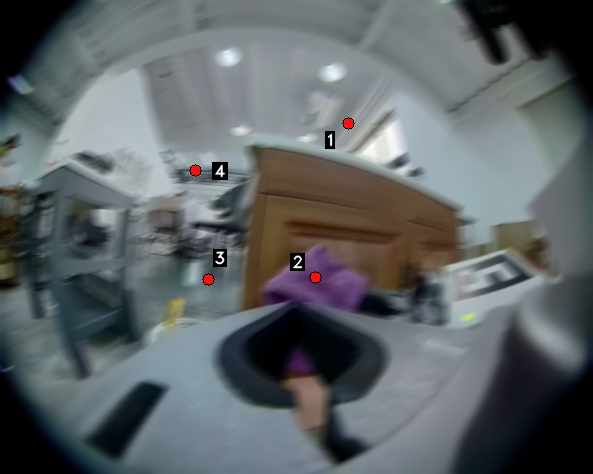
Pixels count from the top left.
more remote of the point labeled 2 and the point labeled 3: the point labeled 3
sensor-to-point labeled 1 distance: 398 cm
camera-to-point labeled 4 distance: 517 cm
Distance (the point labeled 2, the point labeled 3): 105 cm
